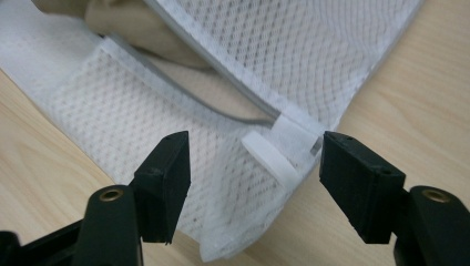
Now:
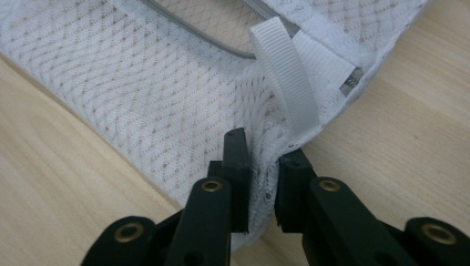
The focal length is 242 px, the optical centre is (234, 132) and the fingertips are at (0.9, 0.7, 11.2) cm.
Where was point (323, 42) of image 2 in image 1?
[296, 122]
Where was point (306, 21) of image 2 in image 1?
[284, 108]
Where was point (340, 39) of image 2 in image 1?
[307, 120]
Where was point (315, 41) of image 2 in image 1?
[291, 121]
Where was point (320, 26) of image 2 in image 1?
[294, 111]
